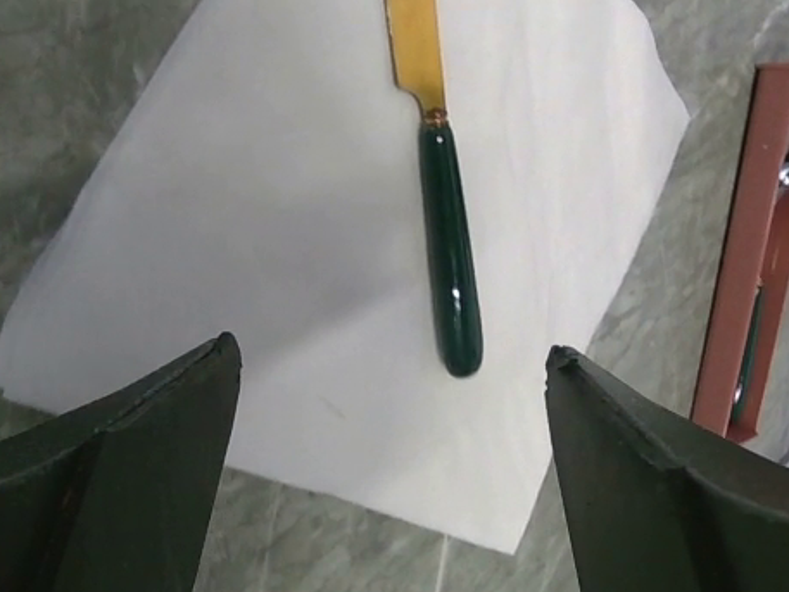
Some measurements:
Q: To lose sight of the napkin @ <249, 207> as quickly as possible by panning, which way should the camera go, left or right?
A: Right
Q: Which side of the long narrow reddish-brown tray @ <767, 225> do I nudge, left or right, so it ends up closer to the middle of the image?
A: Right
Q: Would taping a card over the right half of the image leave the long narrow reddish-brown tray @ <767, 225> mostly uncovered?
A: No
